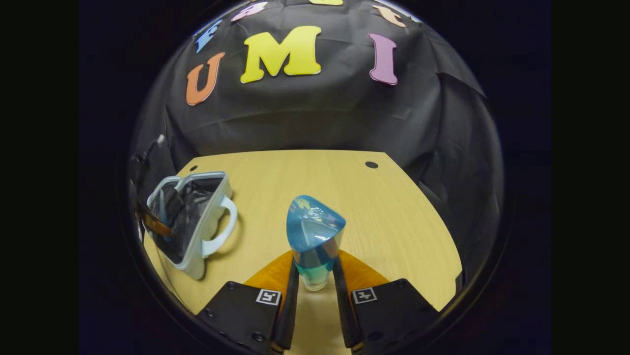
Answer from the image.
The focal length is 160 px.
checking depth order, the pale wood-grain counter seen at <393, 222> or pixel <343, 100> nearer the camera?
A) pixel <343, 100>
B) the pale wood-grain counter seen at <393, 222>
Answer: B
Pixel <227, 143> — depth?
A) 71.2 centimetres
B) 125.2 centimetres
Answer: A
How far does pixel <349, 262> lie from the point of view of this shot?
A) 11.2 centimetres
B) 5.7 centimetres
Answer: A
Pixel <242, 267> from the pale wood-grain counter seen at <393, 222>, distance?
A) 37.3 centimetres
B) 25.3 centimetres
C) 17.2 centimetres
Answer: A
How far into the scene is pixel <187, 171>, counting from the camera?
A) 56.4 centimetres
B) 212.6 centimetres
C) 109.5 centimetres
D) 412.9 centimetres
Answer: A
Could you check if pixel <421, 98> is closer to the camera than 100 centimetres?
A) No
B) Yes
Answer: B
